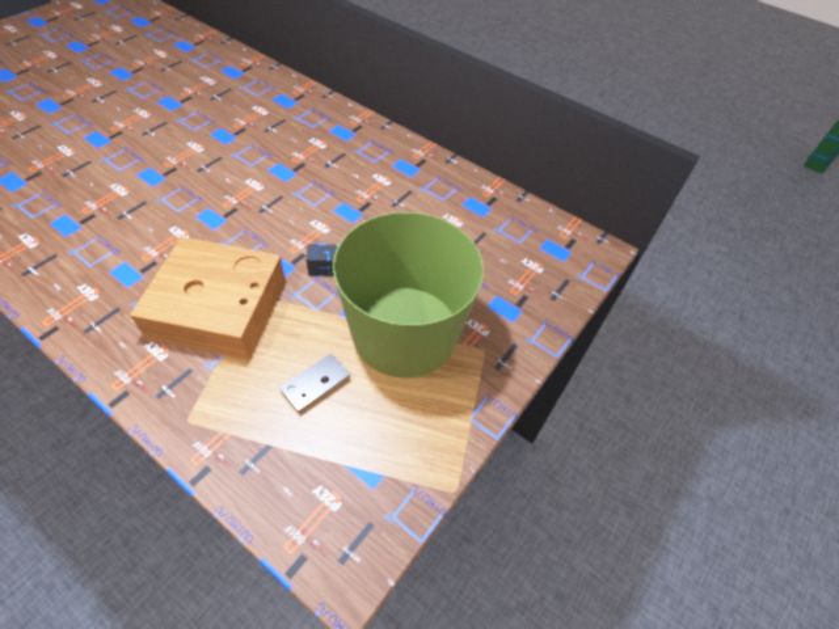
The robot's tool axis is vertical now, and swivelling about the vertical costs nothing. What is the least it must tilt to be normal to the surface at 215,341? 90°
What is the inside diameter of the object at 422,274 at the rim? 197 millimeters
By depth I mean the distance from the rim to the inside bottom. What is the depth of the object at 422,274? 153 millimeters
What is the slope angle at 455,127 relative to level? 90°
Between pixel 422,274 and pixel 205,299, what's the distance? 330 millimeters
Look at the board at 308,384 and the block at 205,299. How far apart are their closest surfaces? 75 millimeters
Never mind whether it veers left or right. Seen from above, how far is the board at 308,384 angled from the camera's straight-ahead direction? 44°
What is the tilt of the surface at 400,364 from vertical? 7°
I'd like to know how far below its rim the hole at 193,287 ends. 13 millimeters
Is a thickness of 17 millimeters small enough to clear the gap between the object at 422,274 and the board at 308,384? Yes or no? Yes
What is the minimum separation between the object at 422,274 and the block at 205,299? 124 millimeters
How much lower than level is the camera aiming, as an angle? 54°
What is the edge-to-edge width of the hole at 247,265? 42 millimeters
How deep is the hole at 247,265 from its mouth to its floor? 5 millimeters
